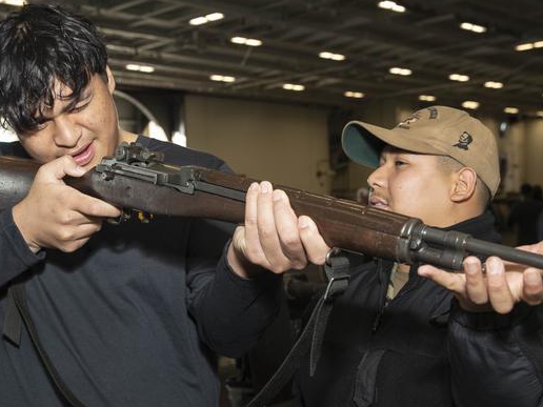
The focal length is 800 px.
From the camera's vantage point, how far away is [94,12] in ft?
46.0

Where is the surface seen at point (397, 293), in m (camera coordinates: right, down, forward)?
(0.33, 0.24, 2.15)

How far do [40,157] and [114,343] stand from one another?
46 centimetres

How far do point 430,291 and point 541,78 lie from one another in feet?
75.1

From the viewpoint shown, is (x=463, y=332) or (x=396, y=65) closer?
(x=463, y=332)

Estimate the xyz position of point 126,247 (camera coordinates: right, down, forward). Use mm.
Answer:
(-300, 91, 1634)

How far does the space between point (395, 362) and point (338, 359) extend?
206 mm

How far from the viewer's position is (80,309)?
1567 mm

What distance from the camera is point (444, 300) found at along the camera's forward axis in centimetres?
198

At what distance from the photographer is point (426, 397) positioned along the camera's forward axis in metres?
1.96

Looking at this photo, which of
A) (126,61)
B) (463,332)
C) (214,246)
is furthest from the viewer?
(126,61)

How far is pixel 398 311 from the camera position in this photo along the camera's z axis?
206cm

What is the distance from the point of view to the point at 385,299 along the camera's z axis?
2.16 metres

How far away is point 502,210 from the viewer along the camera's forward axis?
2764 cm

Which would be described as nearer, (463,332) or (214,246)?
(463,332)

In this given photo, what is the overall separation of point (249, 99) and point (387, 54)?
23.0 ft

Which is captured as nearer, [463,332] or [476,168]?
[463,332]

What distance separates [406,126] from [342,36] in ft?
50.0

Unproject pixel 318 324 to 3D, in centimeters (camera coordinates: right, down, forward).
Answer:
(10, 26, 169)

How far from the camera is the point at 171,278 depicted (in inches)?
63.4

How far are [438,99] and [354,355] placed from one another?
25.3 meters

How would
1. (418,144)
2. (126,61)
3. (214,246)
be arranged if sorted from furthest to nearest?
(126,61) → (418,144) → (214,246)

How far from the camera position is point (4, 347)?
157 centimetres
